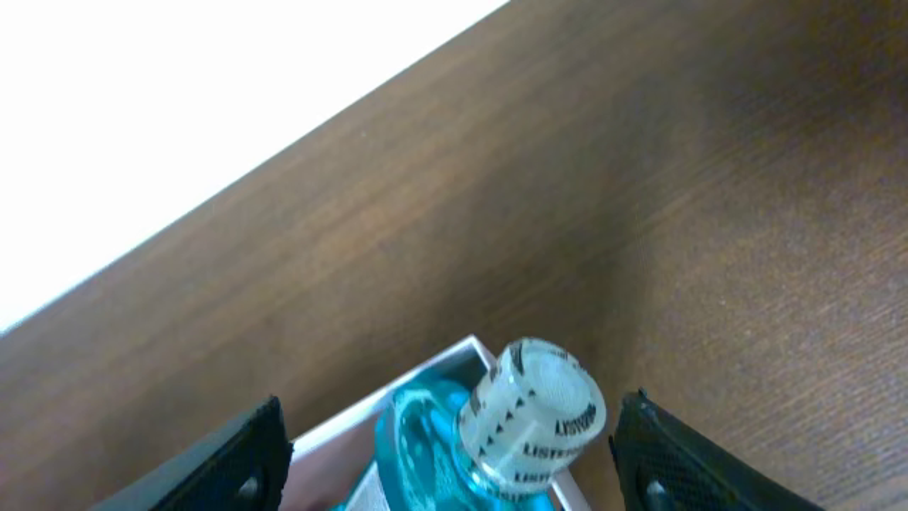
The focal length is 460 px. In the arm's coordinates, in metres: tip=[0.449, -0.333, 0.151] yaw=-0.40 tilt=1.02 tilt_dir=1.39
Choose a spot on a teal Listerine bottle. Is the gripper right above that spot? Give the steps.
Teal Listerine bottle: at (474, 449)
Spot straight below the gripper: (489, 440)
Error right in the picture ≈ -0.006 m
Error up in the picture ≈ -0.001 m
Picture right, in the arm's axes = (cos(yaw), sin(yaw)) = (cos(-0.40), sin(-0.40)) = (0.921, -0.389)
Picture up, in the arm's axes = (-sin(yaw), cos(yaw)) = (0.389, 0.921)
Move = error right × picture right + error up × picture up = -0.006 × (0.921, -0.389) + (-0.001) × (0.389, 0.921) = (-0.006, 0.001) m
Target = tip + move = (0.449, -0.333) + (-0.006, 0.001) = (0.443, -0.332) m
Distance to move = √((-0.006)² + 0.001²) = 0.006 m
Lined up (within 0.02 m)? 0.006 < 0.02, so yes
